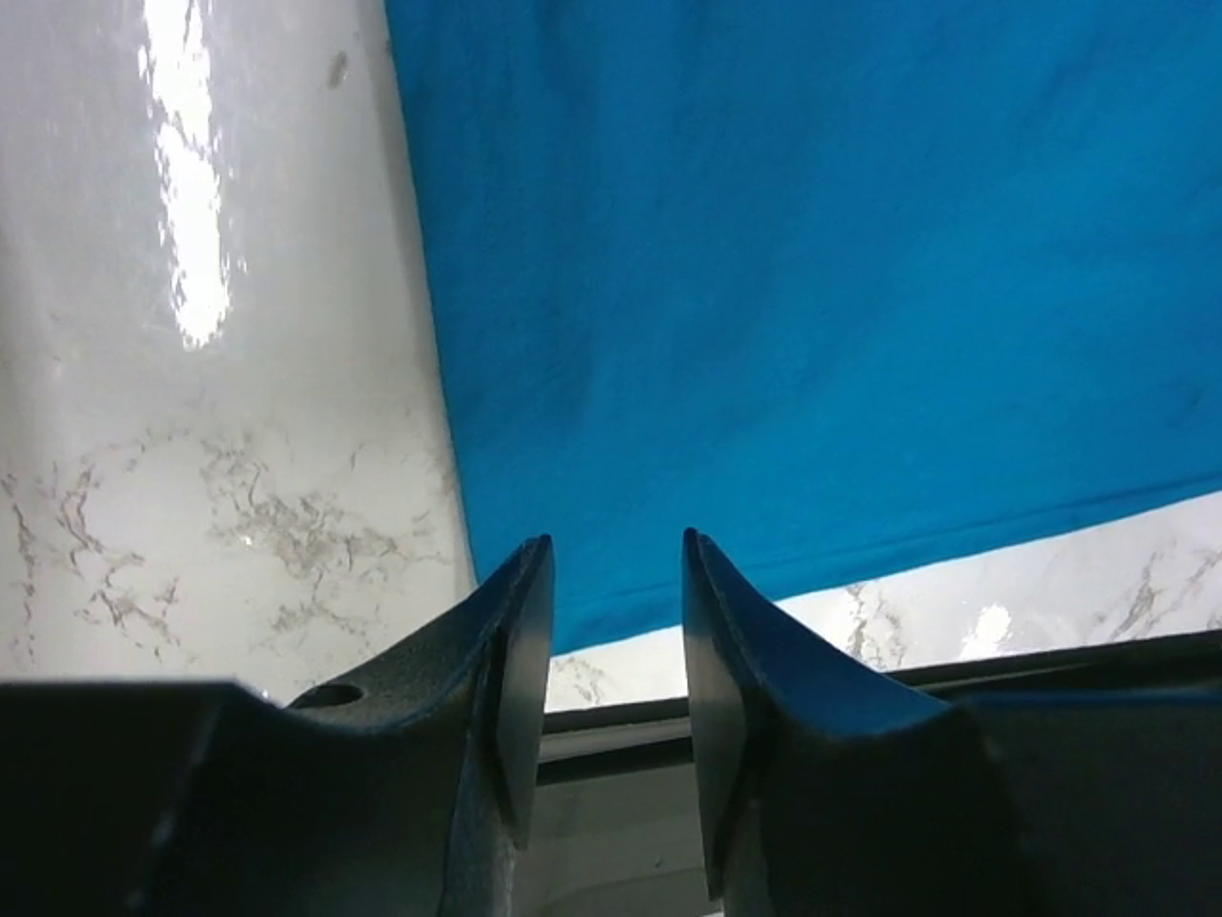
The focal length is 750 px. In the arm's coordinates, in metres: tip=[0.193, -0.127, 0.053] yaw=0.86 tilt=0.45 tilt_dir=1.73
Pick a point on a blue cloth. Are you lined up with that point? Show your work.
Blue cloth: pixel (842, 287)
Spot straight below the gripper: (559, 447)
Gap right in the image ~ 0.073 m
Gap up in the image ~ 0.035 m
Image right, in the arm's axes = (cos(yaw), sin(yaw)) = (cos(0.86), sin(0.86)) = (0.652, 0.758)
Image up, in the arm's axes = (-sin(yaw), cos(yaw)) = (-0.758, 0.652)
Move = gap right * image right + gap up * image up = 0.073 * (0.652, 0.758) + 0.035 * (-0.758, 0.652) = (0.021, 0.078) m
Goal = tip + move = (0.193, -0.127) + (0.021, 0.078) = (0.214, -0.049) m
Distance to move = sqrt(0.021**2 + 0.078**2) = 0.081 m
Lined up (within 0.02 m)? 0.081 >= 0.02, so no
